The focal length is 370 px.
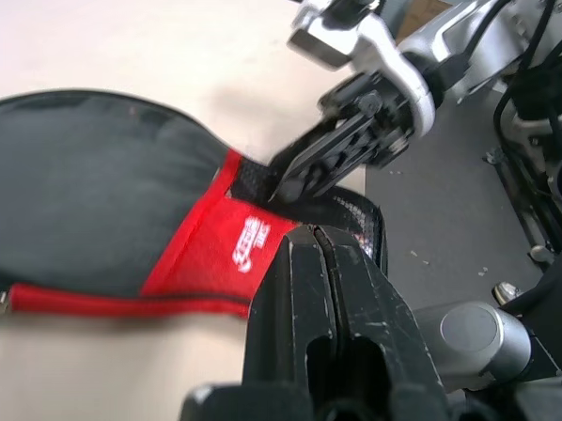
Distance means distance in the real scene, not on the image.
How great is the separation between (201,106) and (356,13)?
17.7 centimetres

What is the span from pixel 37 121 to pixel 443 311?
40.6cm

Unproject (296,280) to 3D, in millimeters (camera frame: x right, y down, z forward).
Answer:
(3, 13, 68)

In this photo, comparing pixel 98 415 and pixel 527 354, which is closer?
pixel 98 415

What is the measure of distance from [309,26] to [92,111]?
6.39 inches

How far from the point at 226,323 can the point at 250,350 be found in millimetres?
142

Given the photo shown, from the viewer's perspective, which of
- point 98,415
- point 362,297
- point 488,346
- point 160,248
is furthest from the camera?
point 488,346

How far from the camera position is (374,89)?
226 millimetres

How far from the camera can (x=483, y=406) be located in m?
0.055

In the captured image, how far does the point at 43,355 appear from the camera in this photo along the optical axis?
0.534 ft

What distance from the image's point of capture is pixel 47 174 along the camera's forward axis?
222 mm

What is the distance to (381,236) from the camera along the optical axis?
25.7 cm

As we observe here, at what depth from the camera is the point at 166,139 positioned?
0.267 metres

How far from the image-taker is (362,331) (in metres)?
0.060

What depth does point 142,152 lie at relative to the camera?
255 millimetres

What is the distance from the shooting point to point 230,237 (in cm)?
21.9

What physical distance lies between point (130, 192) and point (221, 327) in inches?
4.06

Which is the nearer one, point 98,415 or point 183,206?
point 98,415

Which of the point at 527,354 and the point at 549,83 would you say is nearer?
the point at 549,83

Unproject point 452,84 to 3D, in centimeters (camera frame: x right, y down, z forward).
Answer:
(10.7, -7.9, 23.1)

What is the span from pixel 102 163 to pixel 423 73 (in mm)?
212

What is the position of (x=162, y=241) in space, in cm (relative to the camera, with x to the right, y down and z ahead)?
(-6.7, 1.8, 21.1)

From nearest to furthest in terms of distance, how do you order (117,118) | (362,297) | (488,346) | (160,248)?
(362,297), (160,248), (117,118), (488,346)
